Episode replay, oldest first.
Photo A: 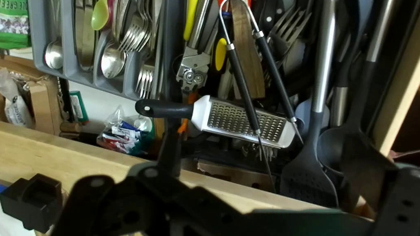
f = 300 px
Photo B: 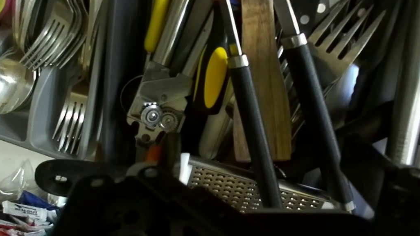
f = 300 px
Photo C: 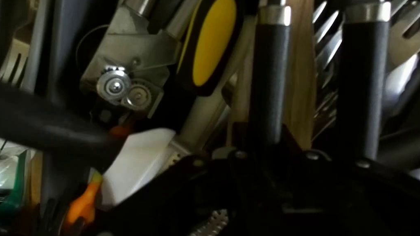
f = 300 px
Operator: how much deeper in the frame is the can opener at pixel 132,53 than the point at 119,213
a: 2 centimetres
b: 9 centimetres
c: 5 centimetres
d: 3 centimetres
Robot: b
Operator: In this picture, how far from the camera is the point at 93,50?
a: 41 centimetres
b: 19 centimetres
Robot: b
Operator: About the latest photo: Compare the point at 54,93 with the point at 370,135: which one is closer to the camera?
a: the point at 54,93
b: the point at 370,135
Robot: b
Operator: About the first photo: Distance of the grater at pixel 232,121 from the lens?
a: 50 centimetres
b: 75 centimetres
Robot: a
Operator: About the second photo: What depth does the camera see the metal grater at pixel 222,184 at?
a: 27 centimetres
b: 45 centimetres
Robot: a
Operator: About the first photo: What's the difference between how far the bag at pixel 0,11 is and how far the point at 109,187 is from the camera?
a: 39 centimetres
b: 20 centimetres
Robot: a
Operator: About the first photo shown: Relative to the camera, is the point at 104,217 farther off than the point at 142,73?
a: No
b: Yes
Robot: a
